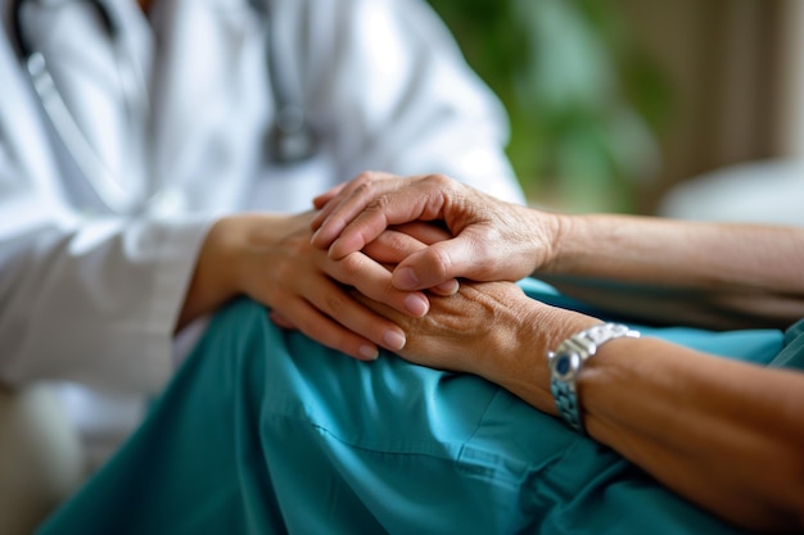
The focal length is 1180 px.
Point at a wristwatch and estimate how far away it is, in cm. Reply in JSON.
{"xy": [574, 365], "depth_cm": 71.7}
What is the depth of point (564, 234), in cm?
89.0
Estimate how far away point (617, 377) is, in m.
0.699
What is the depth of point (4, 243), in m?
1.012
